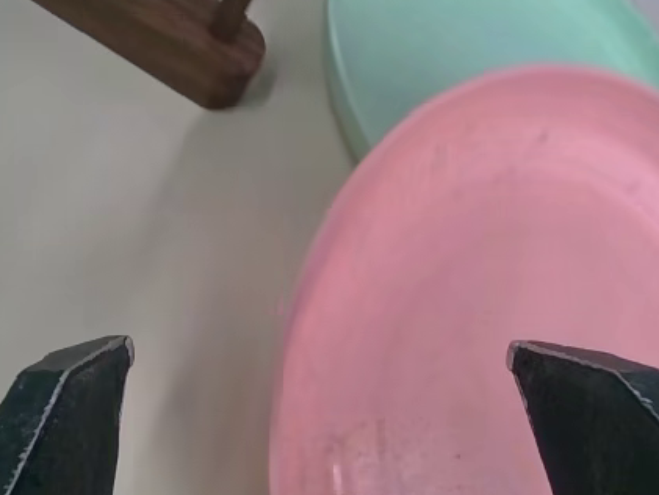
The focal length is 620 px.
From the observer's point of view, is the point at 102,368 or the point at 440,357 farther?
the point at 440,357

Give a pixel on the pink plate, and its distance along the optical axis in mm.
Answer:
(534, 321), 199 mm

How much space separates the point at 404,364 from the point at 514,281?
0.153 feet

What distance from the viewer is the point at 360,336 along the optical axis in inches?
6.66

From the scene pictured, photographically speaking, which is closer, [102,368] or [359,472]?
[102,368]

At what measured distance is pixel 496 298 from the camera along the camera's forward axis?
7.56 inches

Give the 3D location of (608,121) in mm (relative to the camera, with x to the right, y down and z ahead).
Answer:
(83, -37, 194)

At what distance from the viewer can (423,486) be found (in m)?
0.163

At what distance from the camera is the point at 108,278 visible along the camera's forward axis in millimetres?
157

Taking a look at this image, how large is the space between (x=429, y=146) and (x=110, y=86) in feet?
0.314

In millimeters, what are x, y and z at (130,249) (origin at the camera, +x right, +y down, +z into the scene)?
(-54, 1, 164)

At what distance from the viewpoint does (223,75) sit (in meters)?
0.192

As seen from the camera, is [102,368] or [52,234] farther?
[52,234]

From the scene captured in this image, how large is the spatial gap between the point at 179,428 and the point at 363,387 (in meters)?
0.050

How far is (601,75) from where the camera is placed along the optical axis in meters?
0.176

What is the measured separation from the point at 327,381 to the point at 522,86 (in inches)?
3.74

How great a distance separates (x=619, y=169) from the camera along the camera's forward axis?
8.34 inches

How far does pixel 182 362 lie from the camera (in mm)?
155
